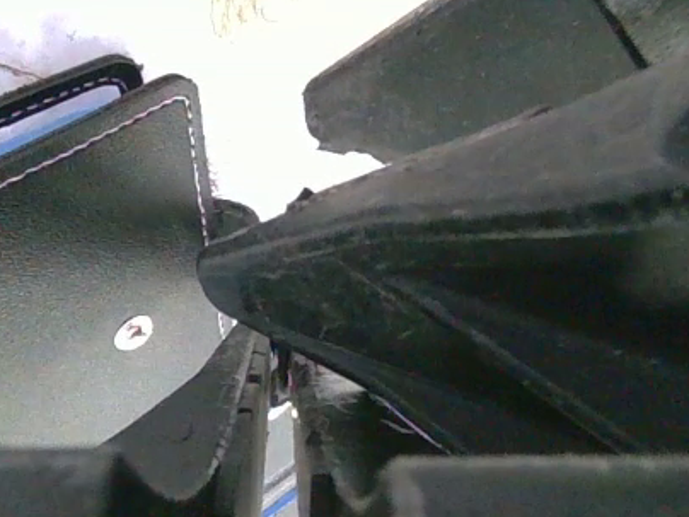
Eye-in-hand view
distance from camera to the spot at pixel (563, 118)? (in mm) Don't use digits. Sixty-four millimetres.
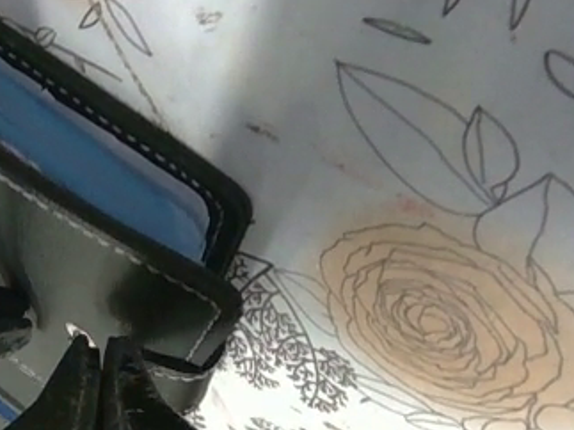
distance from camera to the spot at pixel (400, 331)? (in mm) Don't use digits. One hundred twenty-eight millimetres.
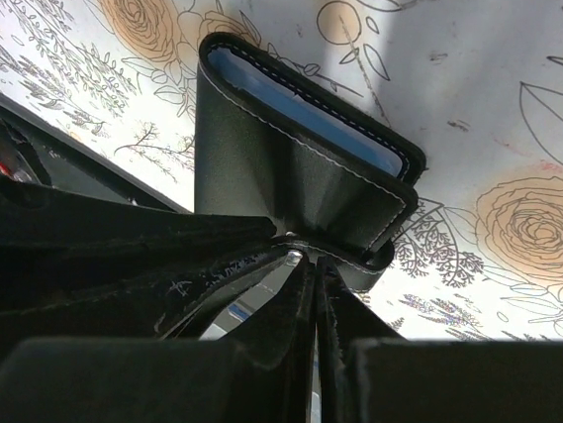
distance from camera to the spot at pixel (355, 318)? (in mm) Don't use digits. Eighty-nine millimetres.
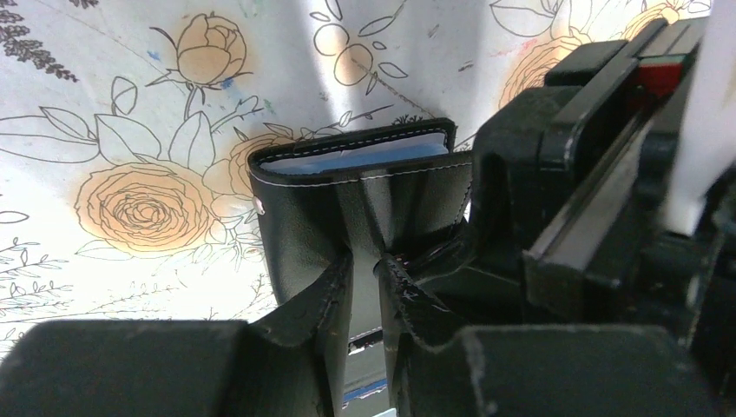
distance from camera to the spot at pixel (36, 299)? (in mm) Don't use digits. One hundred twenty-nine millimetres.
